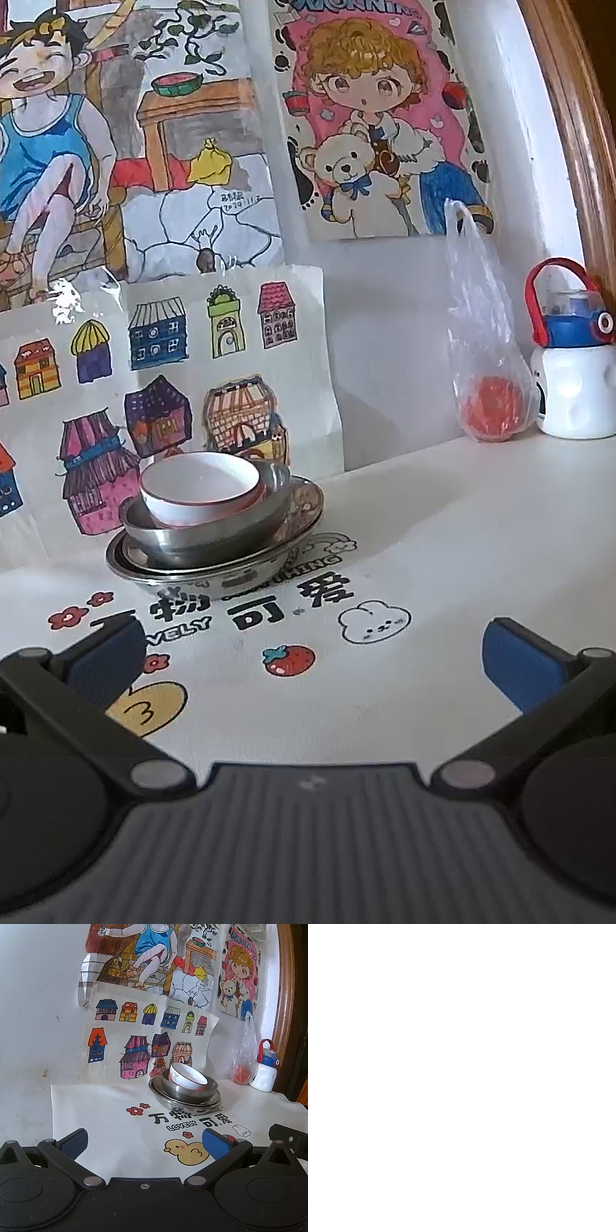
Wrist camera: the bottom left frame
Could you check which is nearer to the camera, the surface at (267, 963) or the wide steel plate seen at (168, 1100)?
The wide steel plate seen at (168, 1100).
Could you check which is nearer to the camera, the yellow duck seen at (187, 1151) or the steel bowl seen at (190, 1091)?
The yellow duck.
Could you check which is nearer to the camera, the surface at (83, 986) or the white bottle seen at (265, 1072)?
The surface at (83, 986).
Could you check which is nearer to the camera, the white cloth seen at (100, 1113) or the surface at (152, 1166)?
The surface at (152, 1166).
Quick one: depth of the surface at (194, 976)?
Around 0.42 meters.
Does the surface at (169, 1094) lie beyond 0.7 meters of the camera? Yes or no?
No.
